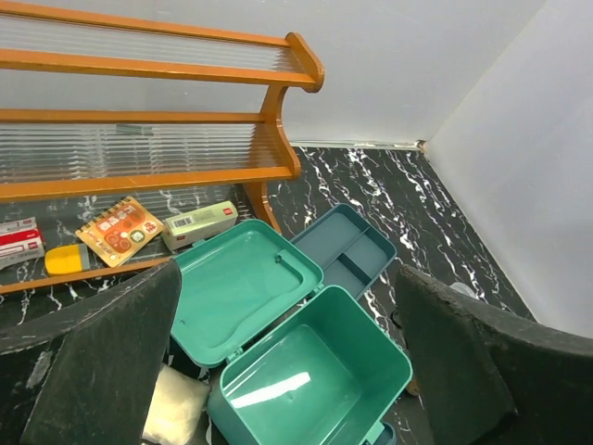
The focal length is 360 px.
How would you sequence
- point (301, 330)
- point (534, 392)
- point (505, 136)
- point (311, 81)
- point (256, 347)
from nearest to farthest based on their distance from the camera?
point (534, 392)
point (256, 347)
point (311, 81)
point (301, 330)
point (505, 136)

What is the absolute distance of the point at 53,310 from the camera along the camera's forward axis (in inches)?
18.74

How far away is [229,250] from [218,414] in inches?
8.70

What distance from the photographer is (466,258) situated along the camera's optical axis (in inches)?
32.59

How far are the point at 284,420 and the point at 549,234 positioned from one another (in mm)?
700

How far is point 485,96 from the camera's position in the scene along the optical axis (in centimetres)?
91.8

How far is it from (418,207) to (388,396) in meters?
0.533

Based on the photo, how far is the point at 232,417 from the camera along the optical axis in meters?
0.388

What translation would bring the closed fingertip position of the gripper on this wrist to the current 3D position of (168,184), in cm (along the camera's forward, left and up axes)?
(31.8, 15.5, 7.1)

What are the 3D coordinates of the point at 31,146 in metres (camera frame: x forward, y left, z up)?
(0.443, 0.319, 0.098)

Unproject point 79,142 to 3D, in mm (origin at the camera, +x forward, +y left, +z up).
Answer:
(470, 275, 108)

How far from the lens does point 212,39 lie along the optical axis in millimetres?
458

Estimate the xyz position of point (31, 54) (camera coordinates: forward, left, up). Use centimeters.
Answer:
(32.8, 23.7, 15.6)

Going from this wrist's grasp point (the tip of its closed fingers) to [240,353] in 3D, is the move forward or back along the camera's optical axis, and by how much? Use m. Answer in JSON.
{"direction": "forward", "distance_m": 0.251}

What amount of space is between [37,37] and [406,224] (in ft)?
2.365

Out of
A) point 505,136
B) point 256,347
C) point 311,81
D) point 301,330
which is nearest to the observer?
point 256,347

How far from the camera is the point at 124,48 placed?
15.41 inches

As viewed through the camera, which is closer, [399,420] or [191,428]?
[191,428]

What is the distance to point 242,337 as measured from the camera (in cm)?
42.7

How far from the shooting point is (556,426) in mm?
61

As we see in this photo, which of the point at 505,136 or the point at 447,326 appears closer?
the point at 447,326

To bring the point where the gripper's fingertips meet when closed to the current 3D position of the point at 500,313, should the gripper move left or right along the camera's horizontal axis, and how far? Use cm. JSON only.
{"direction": "right", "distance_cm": 5.6}

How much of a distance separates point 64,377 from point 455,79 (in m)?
1.034

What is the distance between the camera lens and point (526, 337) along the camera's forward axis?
0.243 feet

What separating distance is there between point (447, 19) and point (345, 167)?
373 mm

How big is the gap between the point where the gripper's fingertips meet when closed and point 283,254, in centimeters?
39.9
